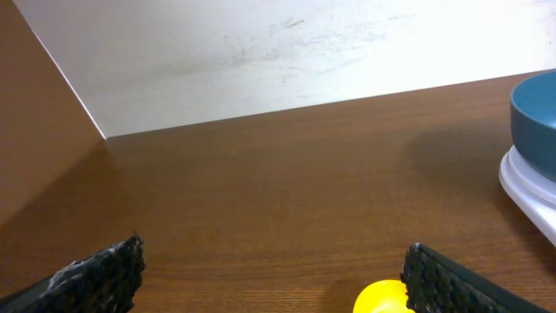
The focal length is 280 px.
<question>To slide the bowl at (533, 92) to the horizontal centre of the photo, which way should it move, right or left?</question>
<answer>left</answer>
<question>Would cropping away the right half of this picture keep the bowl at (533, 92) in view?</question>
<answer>no</answer>
